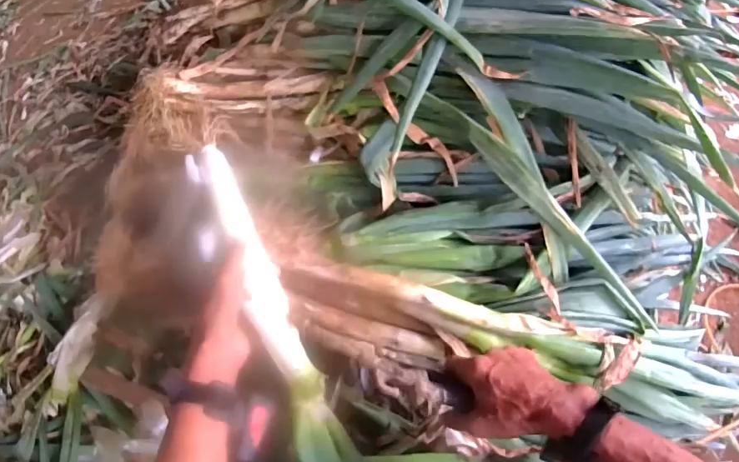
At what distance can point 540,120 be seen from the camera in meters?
0.68

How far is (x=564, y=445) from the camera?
1.278ft

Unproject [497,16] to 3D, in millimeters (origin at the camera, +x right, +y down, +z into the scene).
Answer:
(168, -271, 597)

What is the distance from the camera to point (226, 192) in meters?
0.54

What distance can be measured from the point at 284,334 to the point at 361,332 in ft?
0.34

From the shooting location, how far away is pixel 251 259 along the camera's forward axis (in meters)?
0.52

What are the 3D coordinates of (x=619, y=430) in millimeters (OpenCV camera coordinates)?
(216, 161, 371)

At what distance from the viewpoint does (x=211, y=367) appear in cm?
43.8

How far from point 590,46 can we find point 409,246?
33.8 centimetres

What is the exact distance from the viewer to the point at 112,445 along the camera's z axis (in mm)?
755

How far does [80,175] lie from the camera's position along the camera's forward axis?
1.19 meters

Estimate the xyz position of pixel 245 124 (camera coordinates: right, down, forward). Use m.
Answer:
(-0.196, -0.173, 0.794)

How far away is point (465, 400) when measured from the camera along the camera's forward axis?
17.70 inches

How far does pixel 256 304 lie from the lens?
518mm
